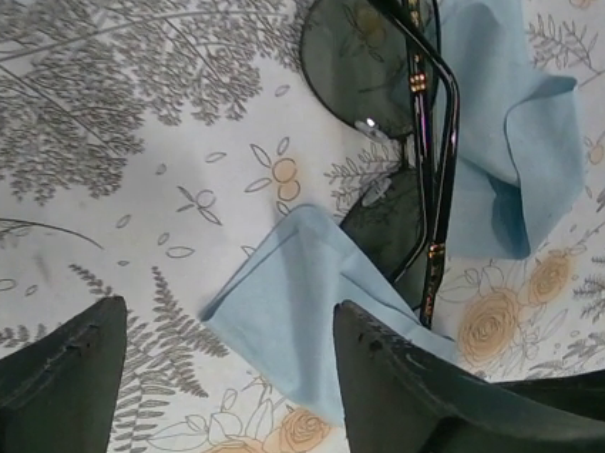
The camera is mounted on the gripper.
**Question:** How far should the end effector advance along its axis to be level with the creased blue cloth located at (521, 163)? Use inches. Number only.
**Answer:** 3.7

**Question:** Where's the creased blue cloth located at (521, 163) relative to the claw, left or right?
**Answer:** right

